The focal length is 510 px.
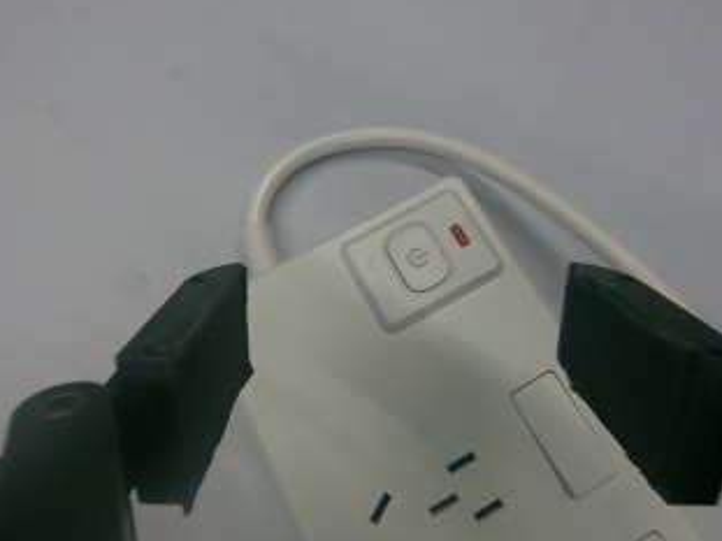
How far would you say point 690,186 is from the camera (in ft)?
0.558

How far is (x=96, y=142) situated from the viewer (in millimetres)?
184

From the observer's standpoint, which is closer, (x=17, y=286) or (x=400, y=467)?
(x=400, y=467)

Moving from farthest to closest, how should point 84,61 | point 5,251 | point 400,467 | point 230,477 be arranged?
point 84,61 > point 5,251 > point 230,477 > point 400,467

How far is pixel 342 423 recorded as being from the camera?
0.130 m

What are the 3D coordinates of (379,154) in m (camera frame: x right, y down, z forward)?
(0.007, -0.041, 0.177)

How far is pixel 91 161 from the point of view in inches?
7.14

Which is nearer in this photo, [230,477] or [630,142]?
[230,477]

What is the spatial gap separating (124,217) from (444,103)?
4.75 inches

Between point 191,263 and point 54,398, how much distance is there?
10.5 centimetres

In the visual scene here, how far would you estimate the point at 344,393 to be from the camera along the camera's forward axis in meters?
0.132

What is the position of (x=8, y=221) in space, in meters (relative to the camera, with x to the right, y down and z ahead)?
(-0.124, -0.017, 0.176)

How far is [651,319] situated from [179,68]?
0.600 ft

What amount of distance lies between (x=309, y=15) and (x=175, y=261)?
10.9 cm

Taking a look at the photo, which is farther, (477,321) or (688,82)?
(688,82)

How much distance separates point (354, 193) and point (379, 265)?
0.043 metres

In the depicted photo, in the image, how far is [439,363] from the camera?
0.133m

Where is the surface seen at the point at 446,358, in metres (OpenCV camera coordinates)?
(0.023, 0.023, 0.133)

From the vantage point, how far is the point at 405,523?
0.403ft

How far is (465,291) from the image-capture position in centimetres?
13.8

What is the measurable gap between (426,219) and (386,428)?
0.058m

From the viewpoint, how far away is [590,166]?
0.174m

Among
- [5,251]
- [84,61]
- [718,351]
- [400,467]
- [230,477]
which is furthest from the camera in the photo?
[84,61]
